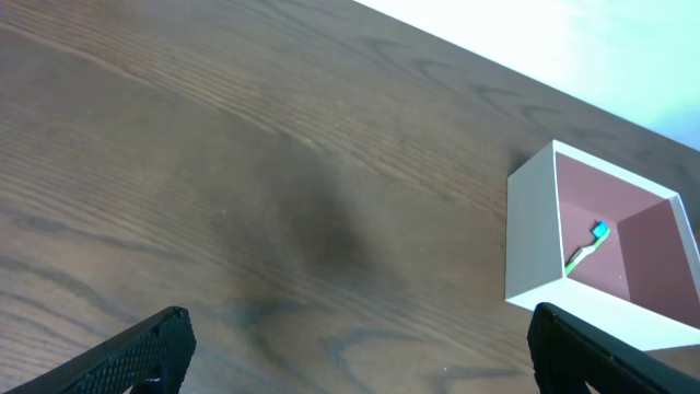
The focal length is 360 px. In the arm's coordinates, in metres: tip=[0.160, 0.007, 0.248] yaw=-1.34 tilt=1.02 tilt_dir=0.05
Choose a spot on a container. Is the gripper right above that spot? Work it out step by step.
Container: pixel (531, 234)
Going straight down, the gripper lands at: (266, 382)
Offset right in the image ≈ 0.283 m
Offset up in the image ≈ 0.159 m
Image right, in the arm's axes = (cos(yaw), sin(yaw)) = (cos(-1.34), sin(-1.34)) = (0.229, -0.973)
Image up, in the arm's axes = (-sin(yaw), cos(yaw)) = (0.973, 0.229)
Move = offset right × image right + offset up × image up = 0.283 × (0.229, -0.973) + 0.159 × (0.973, 0.229) = (0.220, -0.239) m
Target = tip + move = (0.160, 0.007) + (0.220, -0.239) = (0.380, -0.232) m
Distance to move = √(0.220² + (-0.239)²) = 0.325 m
Lined up (within 0.02 m)? 0.325 ≥ 0.02, so no
